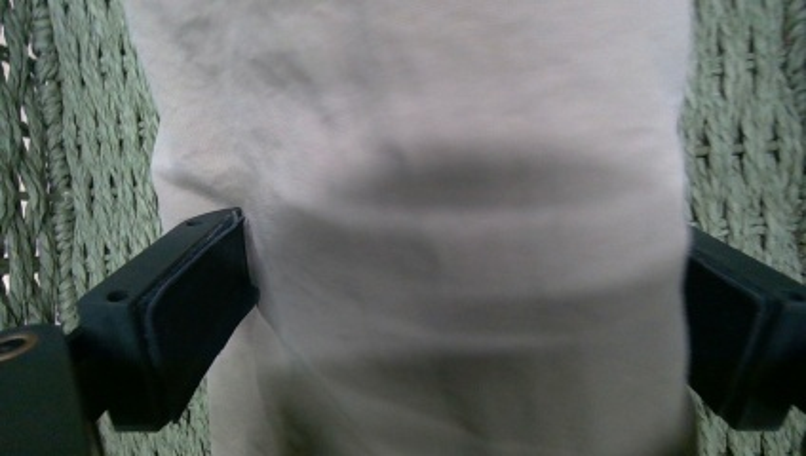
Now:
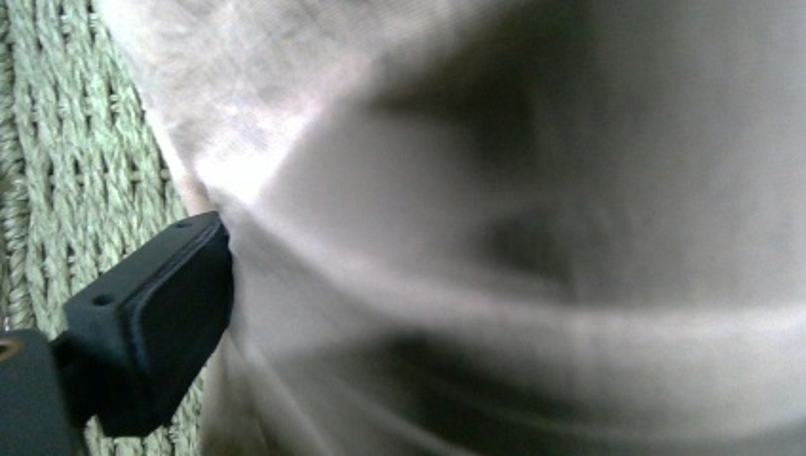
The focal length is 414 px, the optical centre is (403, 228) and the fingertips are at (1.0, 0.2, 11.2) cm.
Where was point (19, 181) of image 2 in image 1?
[67, 193]
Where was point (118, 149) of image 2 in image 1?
[145, 166]
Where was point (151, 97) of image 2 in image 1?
[163, 123]
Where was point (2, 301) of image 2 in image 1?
[54, 291]
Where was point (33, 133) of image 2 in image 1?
[77, 154]
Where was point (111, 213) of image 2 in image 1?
[139, 220]
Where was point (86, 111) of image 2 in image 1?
[119, 135]
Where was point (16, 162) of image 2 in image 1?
[64, 177]
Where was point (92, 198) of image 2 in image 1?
[124, 207]
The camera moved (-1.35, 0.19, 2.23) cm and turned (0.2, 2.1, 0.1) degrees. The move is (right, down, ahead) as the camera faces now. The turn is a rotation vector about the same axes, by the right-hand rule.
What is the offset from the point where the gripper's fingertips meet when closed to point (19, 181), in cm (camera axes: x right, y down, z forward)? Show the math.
Same point in image 1: (67, 193)
Lens distortion: small
Corrected for the turn = (67, 193) rotated by (-0.2, -2.1, -0.1) degrees = (41, 194)
Disparity in x = 41 - 19 = 22 px
Pixels from centre = 41 - 403 = -362 px
Depth = (focal length * move right - pixels from centre * move ahead) / disparity = (414 * (-1.35) - (-362) * 2.23) / 22 = (-558.9 - (-807.26)) / 22 = 248.36 / 22 = 11.3 cm
Right of the camera = (x - centre x) * depth / focal length = (19 - 403) * 11.3 / 414 = -10.5 cm
Down from the camera = (y - centre y) * depth / focal length = (181 - 228) * 11.3 / 414 = -1.3 cm
From the fingertips = (right, down, depth) - fingertips = (-10.5, -1.3, 11.3) - (1.0, 0.2, 11.2) = (-11.5, -1.5, 0.1) cm
Would closing now pinch that exact spot? no
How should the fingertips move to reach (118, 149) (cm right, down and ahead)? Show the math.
Same point in image 1: (145, 166)
Lens distortion: small, but the parallax is too slight for a reliable depth
Depth ~ 11.8 cm
Right of the camera = (x - centre x) * depth / focal length = (118 - 403) * 11.8 / 414 = -8.1 cm
Down from the camera = (y - centre y) * depth / focal length = (149 - 228) * 11.8 / 414 = -2.3 cm
From the fingertips = (right, down, depth) - fingertips = (-8.1, -2.3, 11.8) - (1.0, 0.2, 11.2) = (-9.1, -2.5, 0.6) cm
Would closing now pinch that exact spot? no
